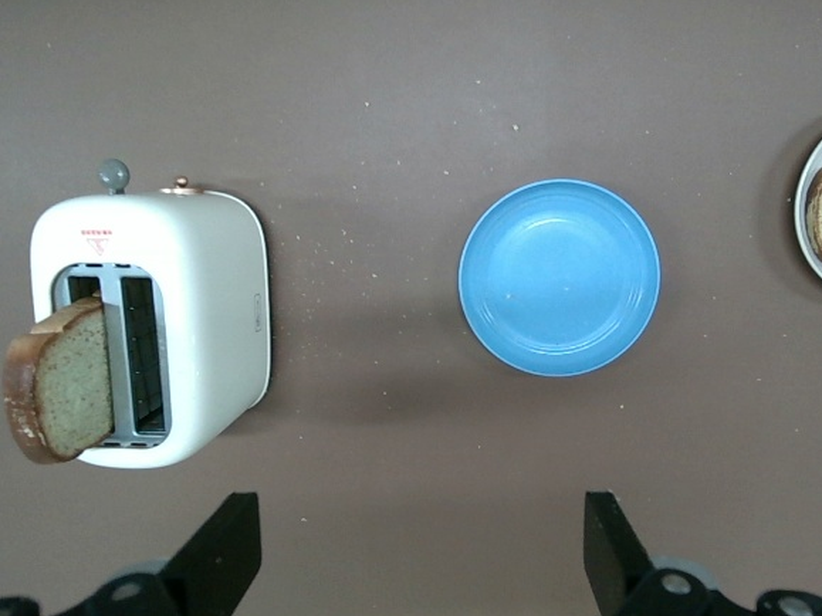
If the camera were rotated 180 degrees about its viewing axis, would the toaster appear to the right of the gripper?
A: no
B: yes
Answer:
B
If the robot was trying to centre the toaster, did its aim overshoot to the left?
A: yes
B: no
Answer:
B
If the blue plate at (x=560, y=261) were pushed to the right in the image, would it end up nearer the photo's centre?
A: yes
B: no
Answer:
B
